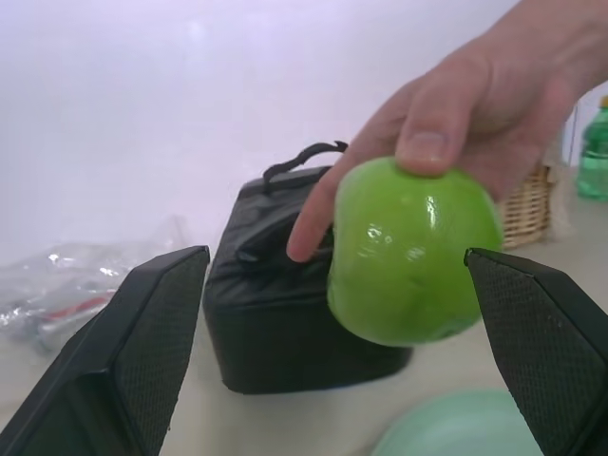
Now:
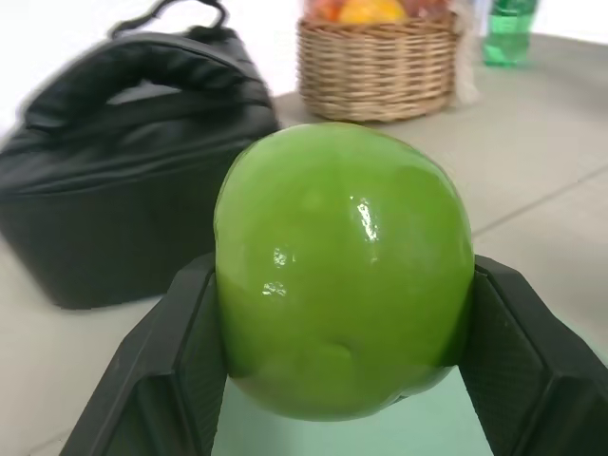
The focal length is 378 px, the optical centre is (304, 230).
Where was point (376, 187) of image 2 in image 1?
moved
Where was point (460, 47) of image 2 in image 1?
[554, 192]
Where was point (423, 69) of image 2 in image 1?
[521, 211]
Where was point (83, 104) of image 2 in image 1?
[274, 247]
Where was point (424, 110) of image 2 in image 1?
[522, 243]
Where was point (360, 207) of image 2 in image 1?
moved
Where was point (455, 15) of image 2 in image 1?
[548, 168]
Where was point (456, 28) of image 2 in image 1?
[550, 178]
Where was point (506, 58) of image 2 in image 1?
[599, 192]
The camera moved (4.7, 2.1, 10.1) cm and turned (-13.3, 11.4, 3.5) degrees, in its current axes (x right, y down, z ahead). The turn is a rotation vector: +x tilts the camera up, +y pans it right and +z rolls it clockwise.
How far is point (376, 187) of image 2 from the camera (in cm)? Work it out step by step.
Same point in image 1: it moved, so can't triangulate
Depth ~ 7.3 cm
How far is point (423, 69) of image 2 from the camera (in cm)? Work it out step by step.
Same point in image 1: (521, 211)
Lens distortion: small
Corrected for the turn = (521, 211) rotated by (13.3, -11.4, -3.5) degrees = (433, 115)
Disparity in y = 115 - 69 = 46 px
Pixels from centre = 115 - 230 = -115 px
Depth = (focal length * move down - pixels from centre * move ahead) / disparity = (378 * 2.1 - (-115) * 10.1) / 46 = (793.8 - (-1161.5)) / 46 = 1955.3 / 46 = 42.5 cm
